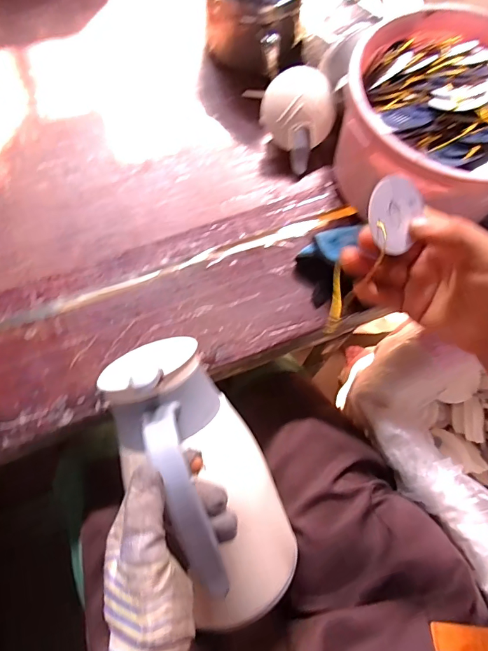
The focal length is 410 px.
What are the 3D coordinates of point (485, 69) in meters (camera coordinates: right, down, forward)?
(0.244, -0.259, 0.419)

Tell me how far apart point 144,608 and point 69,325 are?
0.290 meters

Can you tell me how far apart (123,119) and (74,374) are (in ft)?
1.122

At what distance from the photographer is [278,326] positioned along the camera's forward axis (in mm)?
451

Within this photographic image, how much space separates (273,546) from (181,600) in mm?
141

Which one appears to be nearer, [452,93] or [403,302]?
[403,302]

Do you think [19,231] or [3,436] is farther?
[19,231]

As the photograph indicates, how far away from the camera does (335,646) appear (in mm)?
342

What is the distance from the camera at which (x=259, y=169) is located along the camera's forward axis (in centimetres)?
52.1

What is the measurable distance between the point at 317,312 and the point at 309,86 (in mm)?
264

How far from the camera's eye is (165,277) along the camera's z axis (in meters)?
0.463

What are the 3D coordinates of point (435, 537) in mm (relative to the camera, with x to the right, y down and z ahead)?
(205, 227, 439)

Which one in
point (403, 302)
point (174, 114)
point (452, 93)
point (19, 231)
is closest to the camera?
point (403, 302)

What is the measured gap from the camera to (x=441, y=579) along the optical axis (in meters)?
0.407

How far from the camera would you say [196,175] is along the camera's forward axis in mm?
516

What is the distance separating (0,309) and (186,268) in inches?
7.96

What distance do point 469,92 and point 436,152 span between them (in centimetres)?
6.7

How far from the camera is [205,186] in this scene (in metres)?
0.511

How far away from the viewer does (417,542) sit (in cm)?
43.1

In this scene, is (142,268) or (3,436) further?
(142,268)

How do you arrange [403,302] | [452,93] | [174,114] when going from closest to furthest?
[403,302] < [452,93] < [174,114]

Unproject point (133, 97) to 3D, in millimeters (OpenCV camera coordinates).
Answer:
(-148, -306, 557)

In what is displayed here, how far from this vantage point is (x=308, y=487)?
1.503ft
